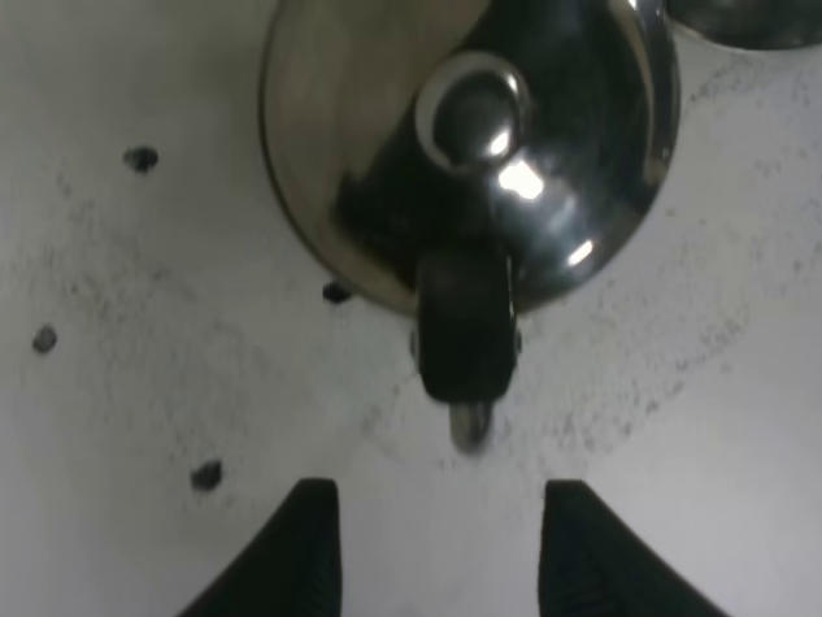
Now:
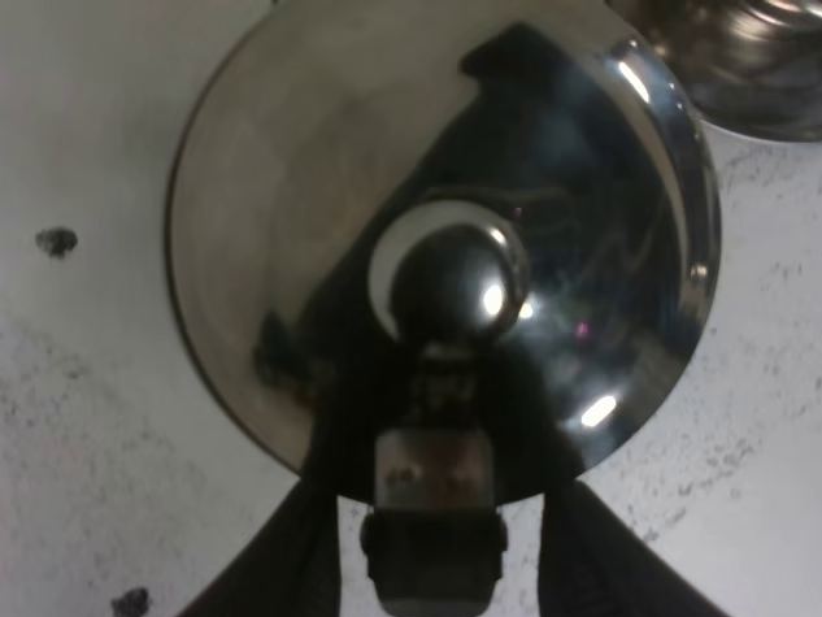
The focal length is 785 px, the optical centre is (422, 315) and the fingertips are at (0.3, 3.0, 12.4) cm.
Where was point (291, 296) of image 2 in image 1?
[362, 153]
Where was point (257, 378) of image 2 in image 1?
[332, 223]
